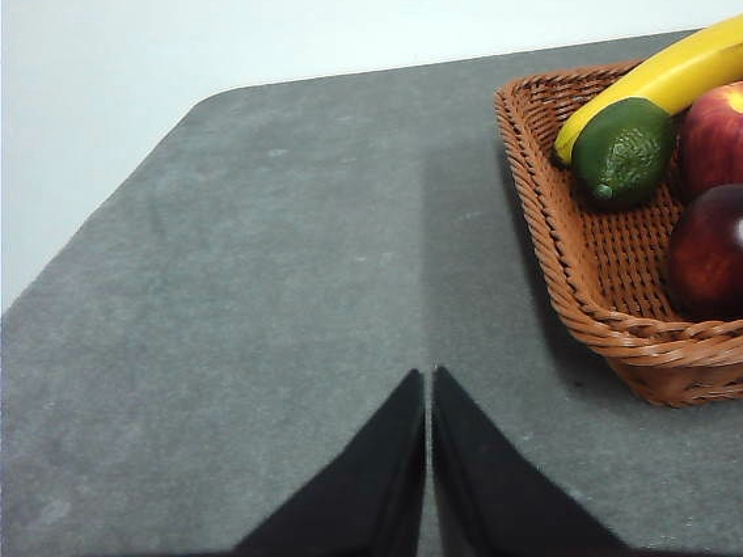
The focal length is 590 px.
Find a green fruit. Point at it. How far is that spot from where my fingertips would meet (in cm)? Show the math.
Where the fingertips would meet: pixel (434, 386), depth ≈ 12.3 cm
Green fruit: pixel (621, 153), depth ≈ 33.7 cm
Forward = object depth - fingertip depth = 33.7 - 12.3 = 21.4 cm
Right of the fingertips ≈ 10.8 cm
Down from the fingertips ≈ -8.0 cm
Total distance = sqrt(forward^2 + right^2 + down^2) = sqrt(21.4^2 + 10.8^2 + (-8.0)^2) = 25.3 cm
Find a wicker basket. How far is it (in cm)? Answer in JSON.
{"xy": [600, 261], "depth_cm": 32.7}
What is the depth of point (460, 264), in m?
0.359
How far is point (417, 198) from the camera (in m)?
0.435
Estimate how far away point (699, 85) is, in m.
0.389
